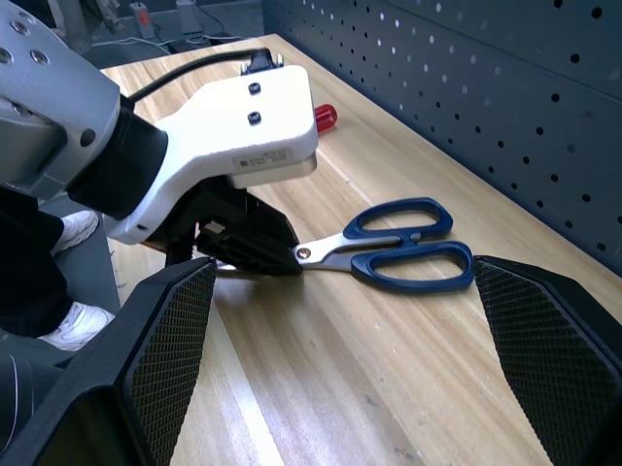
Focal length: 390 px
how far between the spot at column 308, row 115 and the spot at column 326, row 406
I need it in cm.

14.9 cm

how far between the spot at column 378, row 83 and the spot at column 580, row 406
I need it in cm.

41.2 cm

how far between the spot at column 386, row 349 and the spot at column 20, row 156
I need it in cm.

19.8 cm

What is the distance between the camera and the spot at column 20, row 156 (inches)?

5.4 in

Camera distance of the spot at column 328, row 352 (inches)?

8.8 in

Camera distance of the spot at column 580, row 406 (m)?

0.064 m

